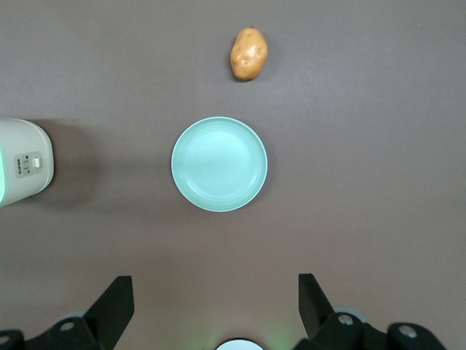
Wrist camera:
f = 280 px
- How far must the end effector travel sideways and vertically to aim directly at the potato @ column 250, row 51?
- I'd say 0.033m to the right and 0.231m up.
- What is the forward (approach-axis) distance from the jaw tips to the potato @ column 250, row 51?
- Estimated 0.384m.
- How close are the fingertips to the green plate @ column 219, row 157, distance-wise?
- Distance is 0.446m.
